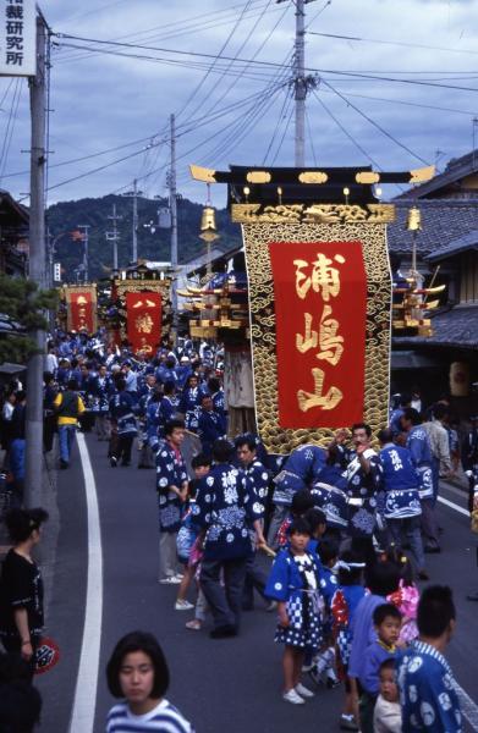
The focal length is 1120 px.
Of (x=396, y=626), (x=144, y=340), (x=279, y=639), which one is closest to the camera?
(x=396, y=626)

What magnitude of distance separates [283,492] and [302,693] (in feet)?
12.3

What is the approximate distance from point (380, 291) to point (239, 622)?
16.0 feet

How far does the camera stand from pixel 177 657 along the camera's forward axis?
853 centimetres

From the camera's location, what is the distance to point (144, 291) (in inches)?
1275

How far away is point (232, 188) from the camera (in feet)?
46.2

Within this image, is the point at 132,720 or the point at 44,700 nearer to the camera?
the point at 132,720

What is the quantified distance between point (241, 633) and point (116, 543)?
411cm

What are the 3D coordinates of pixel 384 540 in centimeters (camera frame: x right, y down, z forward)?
(147, 176, 1125)

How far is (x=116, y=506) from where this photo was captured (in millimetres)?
15820

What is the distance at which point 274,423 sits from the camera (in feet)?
41.9

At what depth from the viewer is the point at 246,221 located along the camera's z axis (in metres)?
13.4

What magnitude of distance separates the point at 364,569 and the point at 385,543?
13.9 ft

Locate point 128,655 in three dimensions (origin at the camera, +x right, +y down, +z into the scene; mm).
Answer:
(-408, 1071, 4133)

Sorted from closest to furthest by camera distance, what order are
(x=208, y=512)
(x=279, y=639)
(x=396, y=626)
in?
(x=396, y=626)
(x=279, y=639)
(x=208, y=512)

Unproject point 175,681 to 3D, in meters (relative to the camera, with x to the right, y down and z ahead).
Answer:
(-0.45, 2.24, 7.92)

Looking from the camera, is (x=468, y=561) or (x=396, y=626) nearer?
(x=396, y=626)

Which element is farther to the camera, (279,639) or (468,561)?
(468,561)

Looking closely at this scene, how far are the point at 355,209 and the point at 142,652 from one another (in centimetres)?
1007

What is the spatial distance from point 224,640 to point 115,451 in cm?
1143

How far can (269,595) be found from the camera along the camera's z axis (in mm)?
7340

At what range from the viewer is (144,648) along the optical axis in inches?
163

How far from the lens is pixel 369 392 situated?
12930 mm
